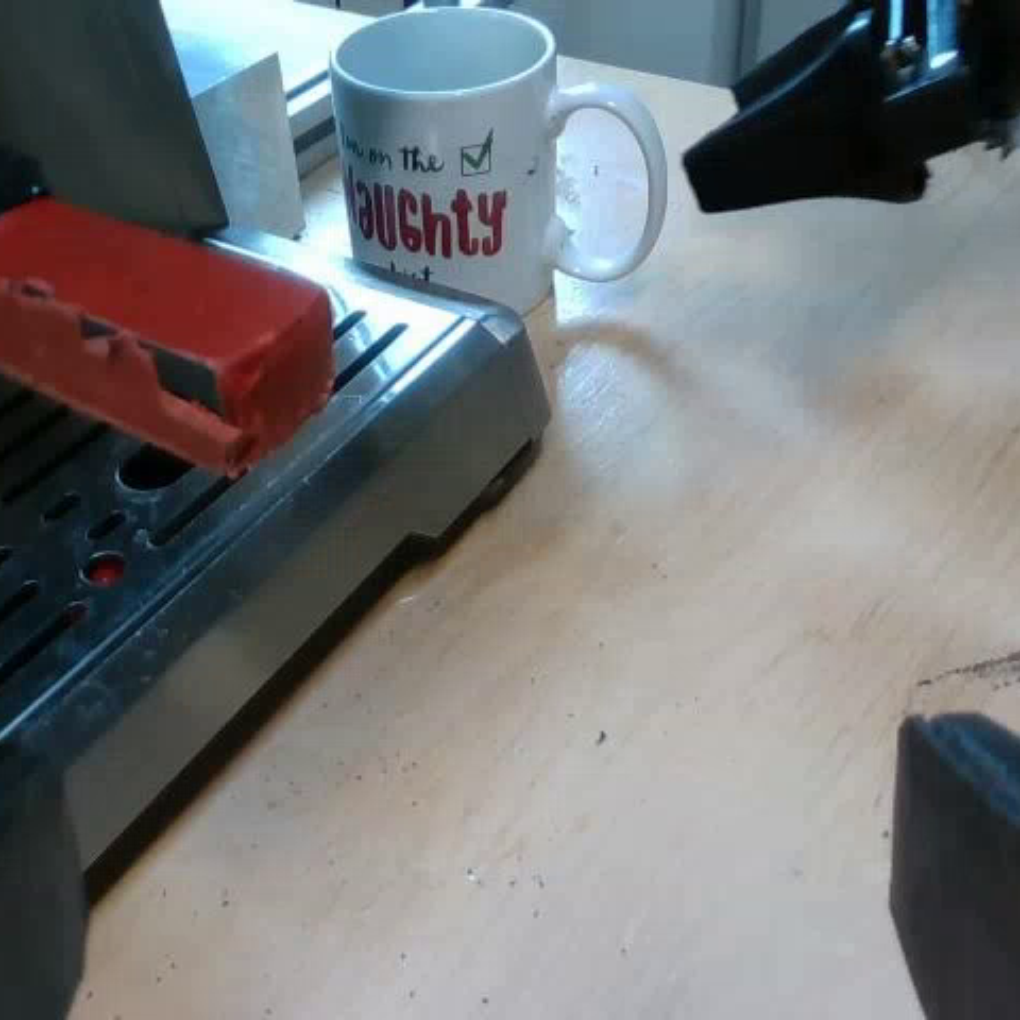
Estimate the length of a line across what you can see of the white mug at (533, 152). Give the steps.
Physical size ≈ 11.5 cm
Edge pixels: (343, 175), (659, 137)
Apparent size = sqrt((659 - 343)^2 + (175 - 137)^2) = 318 px
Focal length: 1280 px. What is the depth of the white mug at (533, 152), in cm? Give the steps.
Depth = focal length * physical size / apparent size = 1280 * 11.5 / 318 = 46.3 cm
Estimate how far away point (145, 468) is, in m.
0.360
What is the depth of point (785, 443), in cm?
43.6
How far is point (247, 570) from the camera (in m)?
0.328
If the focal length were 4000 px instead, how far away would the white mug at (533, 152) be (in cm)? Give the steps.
Depth = focal length * physical size / apparent size = 4000 * 11.5 / 318 = 144.7 cm
